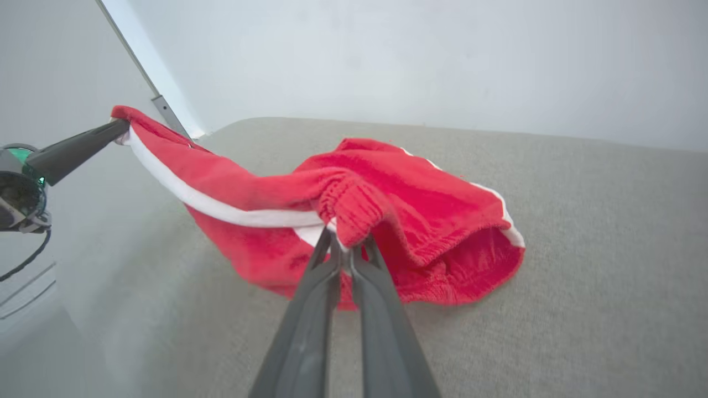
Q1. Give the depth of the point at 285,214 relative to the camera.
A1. Looks like 5.4 inches.

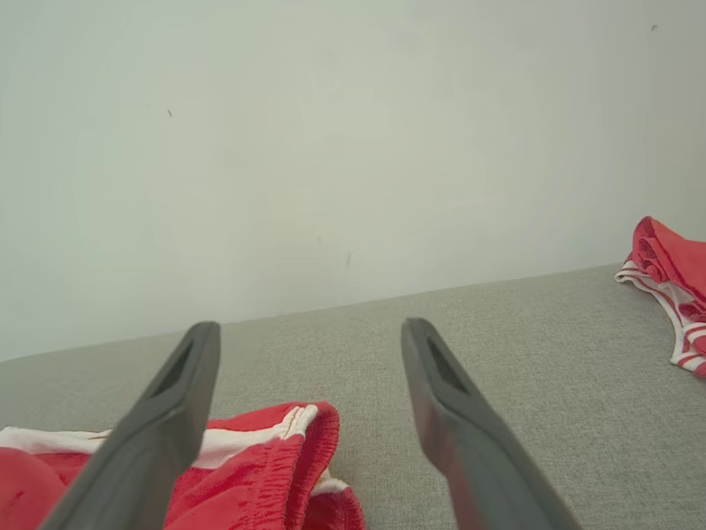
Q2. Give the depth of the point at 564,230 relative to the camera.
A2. Looks like 23.8 inches.

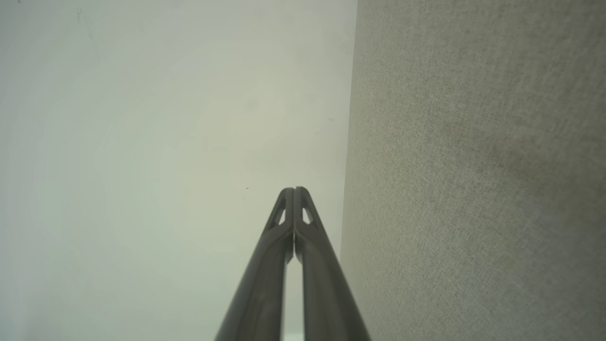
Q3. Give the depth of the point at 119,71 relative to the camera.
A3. Looks like 15.3 inches.

